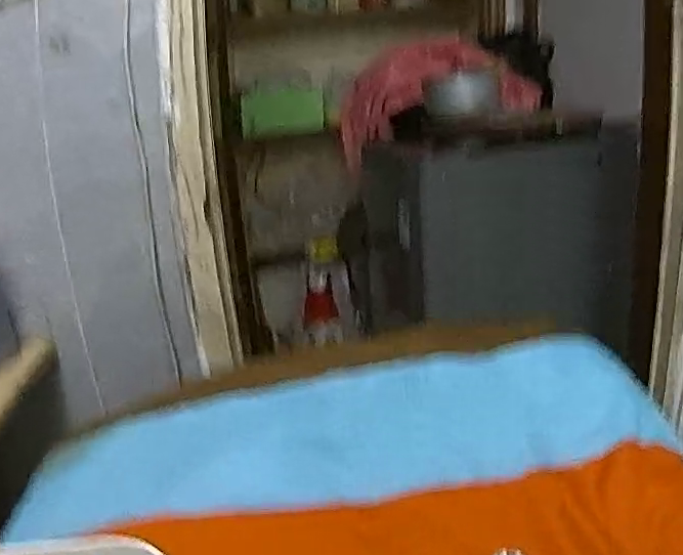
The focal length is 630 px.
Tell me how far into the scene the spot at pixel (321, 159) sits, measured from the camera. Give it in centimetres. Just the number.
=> 206.4
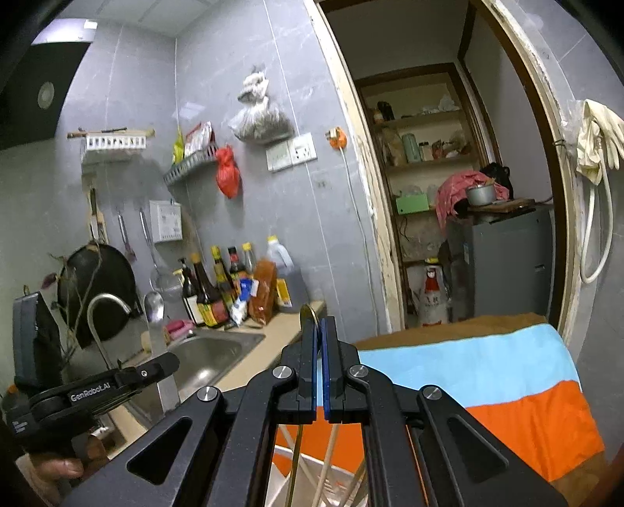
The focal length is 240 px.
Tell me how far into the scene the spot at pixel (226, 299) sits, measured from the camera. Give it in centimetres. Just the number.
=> 82.9
